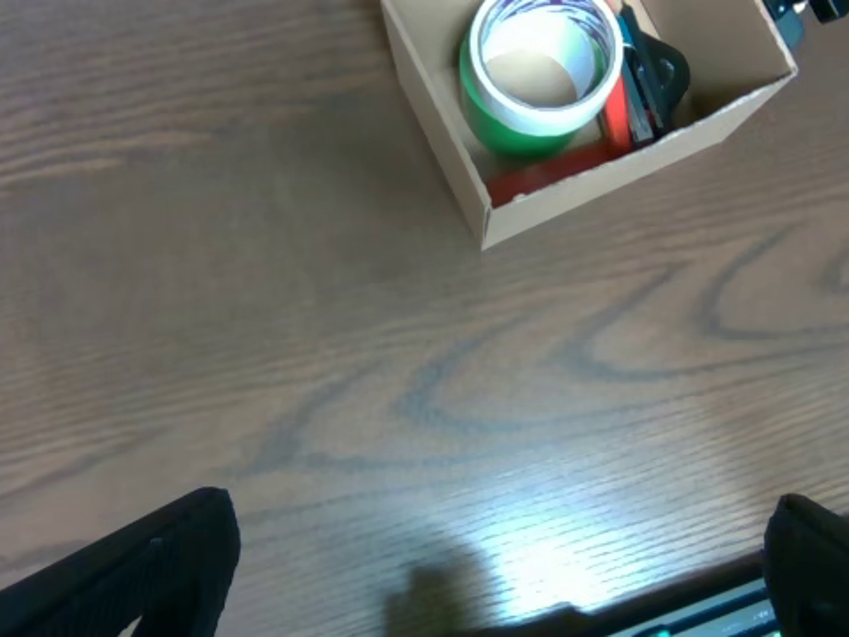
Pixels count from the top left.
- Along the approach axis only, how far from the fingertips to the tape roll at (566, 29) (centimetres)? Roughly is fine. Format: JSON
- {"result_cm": 33}
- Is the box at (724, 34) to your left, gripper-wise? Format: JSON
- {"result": false}
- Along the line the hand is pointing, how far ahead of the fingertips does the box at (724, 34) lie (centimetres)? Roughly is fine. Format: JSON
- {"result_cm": 32}
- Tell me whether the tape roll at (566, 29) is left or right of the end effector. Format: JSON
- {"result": "right"}
